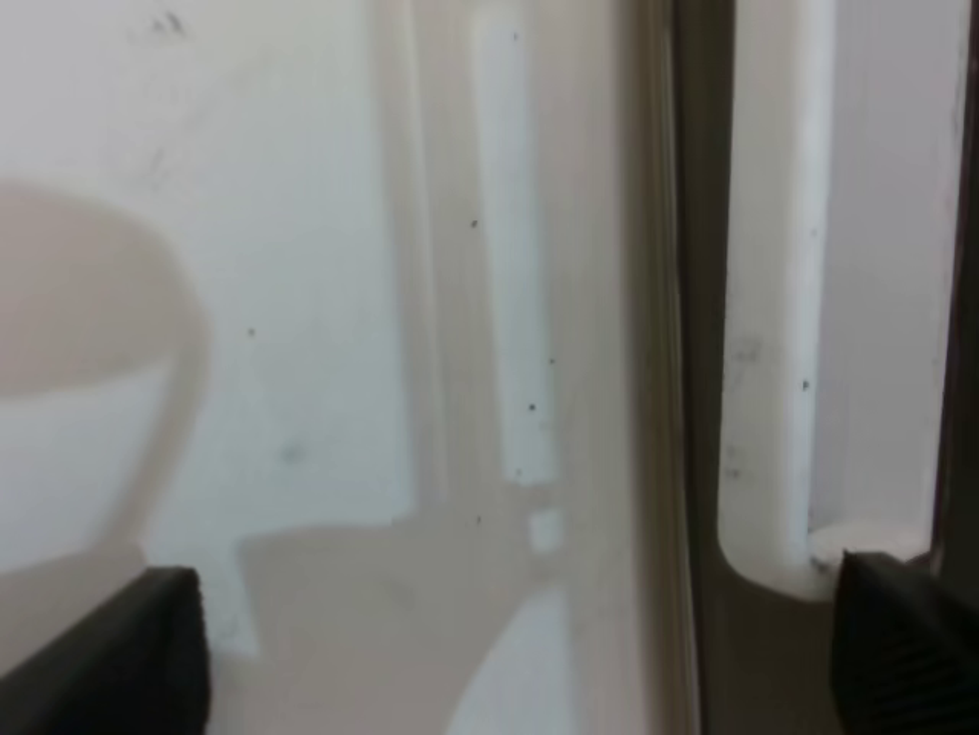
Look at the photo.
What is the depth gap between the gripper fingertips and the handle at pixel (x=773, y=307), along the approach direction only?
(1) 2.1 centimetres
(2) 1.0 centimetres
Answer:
2
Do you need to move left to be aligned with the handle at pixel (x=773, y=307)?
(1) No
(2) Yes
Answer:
1
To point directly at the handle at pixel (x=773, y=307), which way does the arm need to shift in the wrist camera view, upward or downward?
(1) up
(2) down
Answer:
1
